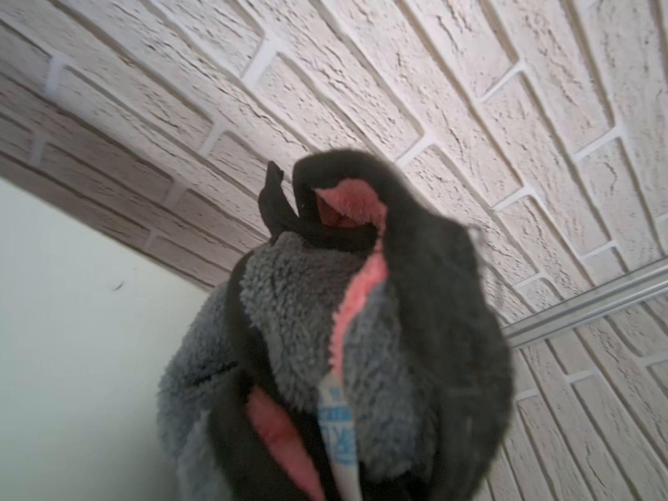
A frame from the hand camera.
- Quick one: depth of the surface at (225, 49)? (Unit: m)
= 0.250
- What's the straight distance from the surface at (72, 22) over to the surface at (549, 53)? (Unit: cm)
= 42.9
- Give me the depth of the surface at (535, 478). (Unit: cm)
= 42.4
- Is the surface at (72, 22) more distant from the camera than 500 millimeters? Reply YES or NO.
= NO
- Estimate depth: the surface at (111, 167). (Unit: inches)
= 12.4
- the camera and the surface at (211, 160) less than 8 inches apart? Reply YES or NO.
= NO
